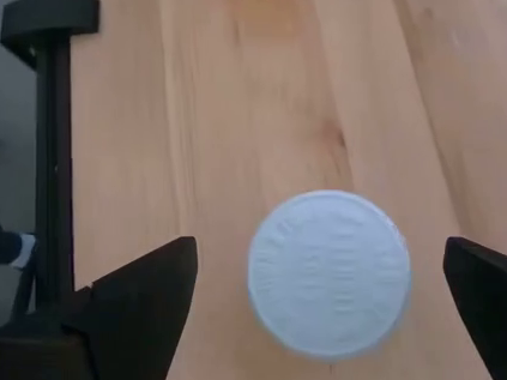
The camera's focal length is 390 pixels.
gap between jaw tips and the white cap near column 330, row 265? Tell me briefly.
Answer: 0.9 cm in a straight line.
